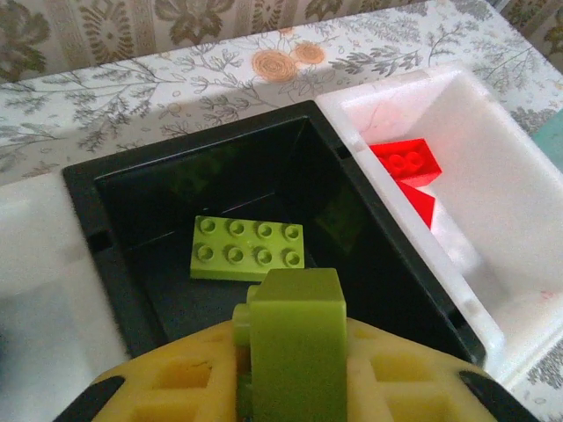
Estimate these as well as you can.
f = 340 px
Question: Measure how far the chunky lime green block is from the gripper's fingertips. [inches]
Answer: 1.1

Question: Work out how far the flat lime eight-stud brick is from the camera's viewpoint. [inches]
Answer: 7.6

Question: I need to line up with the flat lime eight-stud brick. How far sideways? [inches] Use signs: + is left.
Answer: 0.9

